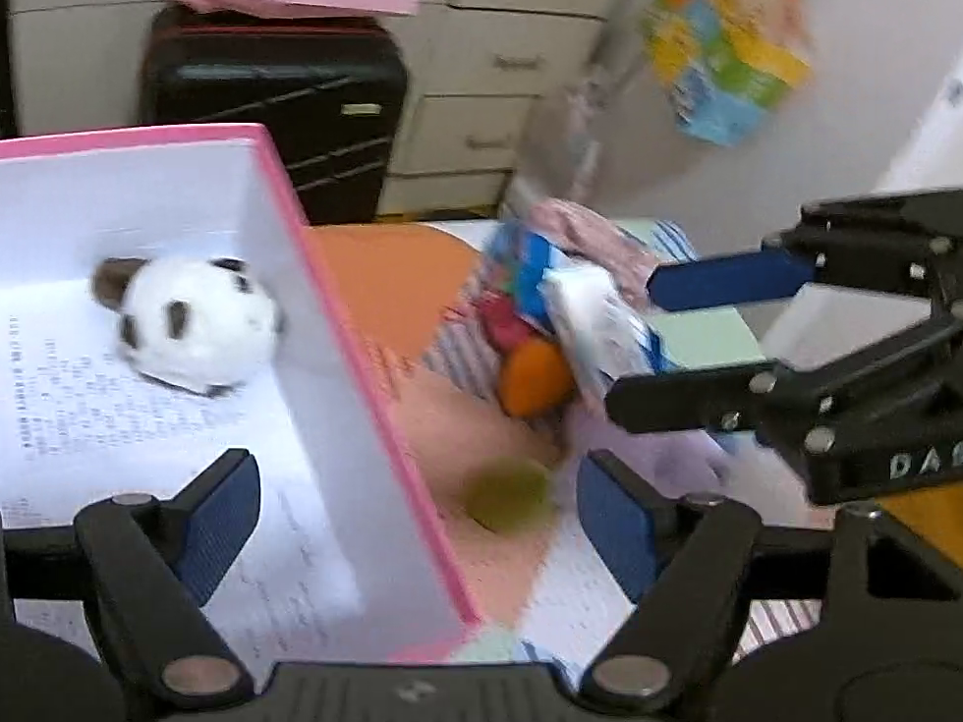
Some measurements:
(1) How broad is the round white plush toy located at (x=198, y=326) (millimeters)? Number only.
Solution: 83
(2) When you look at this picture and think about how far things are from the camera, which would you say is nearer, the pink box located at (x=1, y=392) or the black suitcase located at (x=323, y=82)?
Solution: pink box
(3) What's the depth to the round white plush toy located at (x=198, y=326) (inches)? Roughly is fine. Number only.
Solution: 13
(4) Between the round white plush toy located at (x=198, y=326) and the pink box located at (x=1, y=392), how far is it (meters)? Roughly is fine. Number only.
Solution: 0.12
